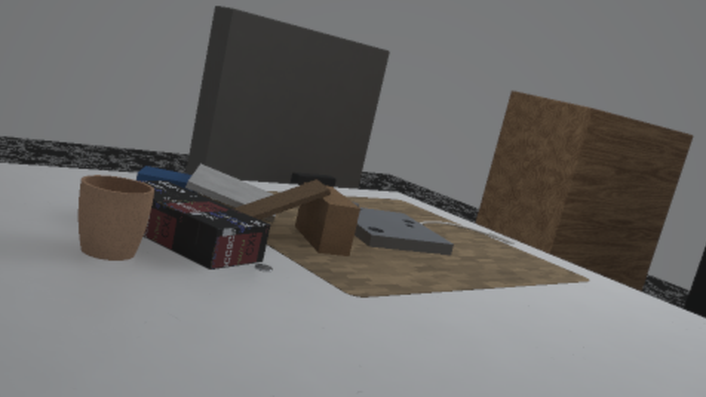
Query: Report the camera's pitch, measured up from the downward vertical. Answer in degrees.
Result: 79 degrees
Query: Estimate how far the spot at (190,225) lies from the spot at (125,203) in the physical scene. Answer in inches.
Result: 3.0 in
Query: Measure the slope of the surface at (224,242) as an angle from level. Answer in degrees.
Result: 90 degrees
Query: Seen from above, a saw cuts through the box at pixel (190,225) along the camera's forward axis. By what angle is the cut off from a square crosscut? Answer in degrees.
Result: 36 degrees
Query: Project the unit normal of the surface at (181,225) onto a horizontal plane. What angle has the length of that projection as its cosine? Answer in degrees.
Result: 0 degrees
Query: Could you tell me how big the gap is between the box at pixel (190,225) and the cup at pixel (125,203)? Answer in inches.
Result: 1.2 in
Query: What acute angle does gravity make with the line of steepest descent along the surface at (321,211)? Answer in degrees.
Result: 1 degree
